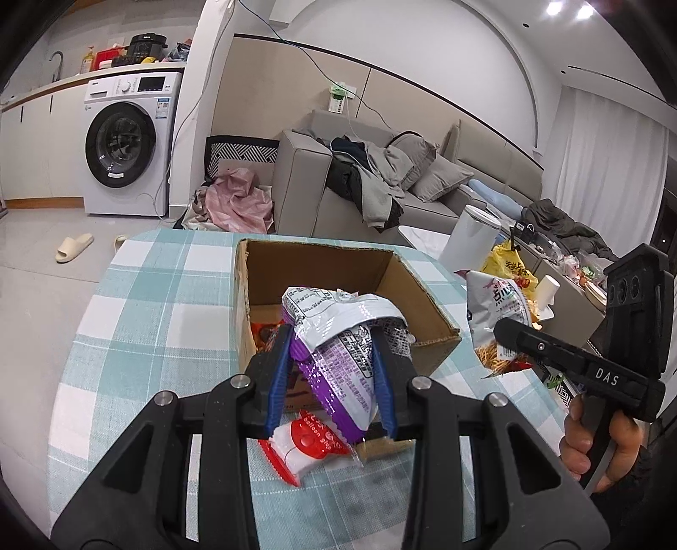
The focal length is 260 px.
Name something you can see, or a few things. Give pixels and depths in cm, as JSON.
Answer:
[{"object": "open cardboard box", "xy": [427, 305], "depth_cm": 32.4}, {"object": "white cylindrical bin", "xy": [470, 237], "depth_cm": 84.1}, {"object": "yellow bag", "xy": [508, 267], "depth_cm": 96.6}, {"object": "teal checked cloth", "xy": [161, 305], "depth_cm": 34.0}, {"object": "paper cup", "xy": [546, 290], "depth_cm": 88.6}]

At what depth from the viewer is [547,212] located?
190.0 cm

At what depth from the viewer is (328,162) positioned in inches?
56.23

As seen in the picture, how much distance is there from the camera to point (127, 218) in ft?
4.67

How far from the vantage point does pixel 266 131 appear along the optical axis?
202.8 centimetres

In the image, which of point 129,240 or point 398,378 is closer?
point 398,378

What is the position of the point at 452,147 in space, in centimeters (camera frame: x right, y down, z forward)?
(132.7, -129.8, 242.9)

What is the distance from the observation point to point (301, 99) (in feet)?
6.36

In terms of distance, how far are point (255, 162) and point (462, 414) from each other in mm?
2309

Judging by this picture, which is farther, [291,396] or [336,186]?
[336,186]

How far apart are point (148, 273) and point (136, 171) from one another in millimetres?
1402

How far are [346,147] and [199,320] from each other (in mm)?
1713

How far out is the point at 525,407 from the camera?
1.048ft

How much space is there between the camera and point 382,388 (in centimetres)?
8.4

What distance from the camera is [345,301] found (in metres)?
0.12

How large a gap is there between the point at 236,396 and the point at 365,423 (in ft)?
0.18

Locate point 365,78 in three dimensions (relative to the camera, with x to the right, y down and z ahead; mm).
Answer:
(315, -1725, 1936)

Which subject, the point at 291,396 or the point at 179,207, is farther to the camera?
the point at 179,207
